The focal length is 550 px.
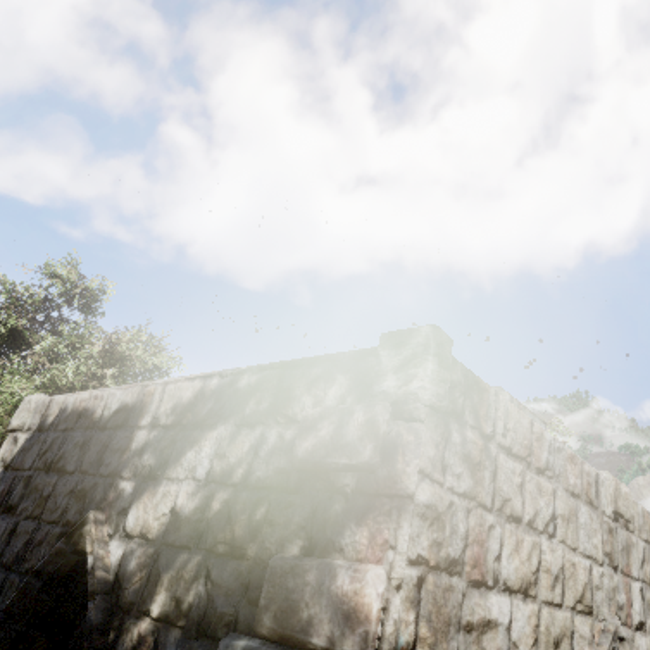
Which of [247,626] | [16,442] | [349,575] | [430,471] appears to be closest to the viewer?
[349,575]

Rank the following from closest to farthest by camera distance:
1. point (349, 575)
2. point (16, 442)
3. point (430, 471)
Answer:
point (349, 575), point (430, 471), point (16, 442)

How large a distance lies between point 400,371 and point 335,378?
56 cm

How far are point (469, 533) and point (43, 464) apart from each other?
460 cm

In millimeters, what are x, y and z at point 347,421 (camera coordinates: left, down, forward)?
(-161, 585, 3371)

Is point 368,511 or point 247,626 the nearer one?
point 368,511

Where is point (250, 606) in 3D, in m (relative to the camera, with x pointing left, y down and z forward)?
(0.38, 1.57, 3.33)

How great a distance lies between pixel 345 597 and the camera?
2852mm

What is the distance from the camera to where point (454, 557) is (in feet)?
10.3

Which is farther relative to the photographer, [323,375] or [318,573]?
[323,375]

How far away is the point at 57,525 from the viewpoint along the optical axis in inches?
209

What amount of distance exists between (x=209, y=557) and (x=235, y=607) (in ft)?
1.42

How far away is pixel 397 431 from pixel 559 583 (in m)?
2.02

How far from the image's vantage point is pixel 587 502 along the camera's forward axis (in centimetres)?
466

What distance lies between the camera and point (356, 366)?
143 inches

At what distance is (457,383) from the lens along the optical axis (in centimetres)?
343

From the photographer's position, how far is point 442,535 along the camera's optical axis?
121 inches

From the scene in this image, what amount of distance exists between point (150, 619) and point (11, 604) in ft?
5.98

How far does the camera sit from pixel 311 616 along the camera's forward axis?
294 centimetres

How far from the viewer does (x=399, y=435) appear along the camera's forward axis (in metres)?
3.13

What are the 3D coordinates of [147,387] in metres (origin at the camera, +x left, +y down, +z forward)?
(1.58, 0.58, 5.42)

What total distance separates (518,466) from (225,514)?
200cm

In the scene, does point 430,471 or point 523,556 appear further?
point 523,556
